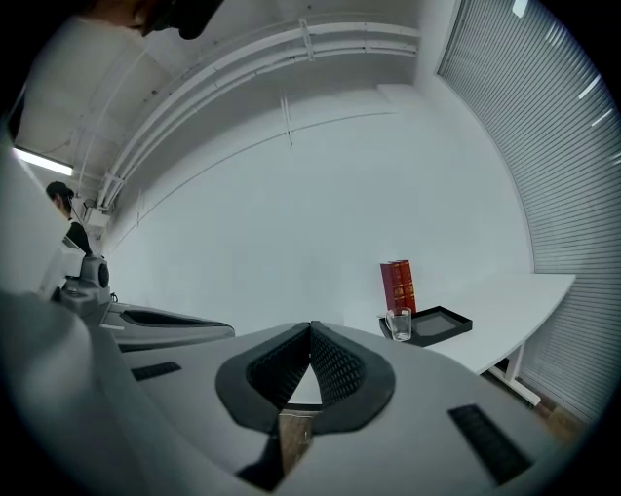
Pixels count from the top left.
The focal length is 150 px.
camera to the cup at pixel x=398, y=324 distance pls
About 42.5 cm
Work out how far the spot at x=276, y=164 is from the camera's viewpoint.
About 98.6 cm
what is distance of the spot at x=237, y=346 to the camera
About 6.0 cm
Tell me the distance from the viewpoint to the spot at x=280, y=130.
About 102.0 cm
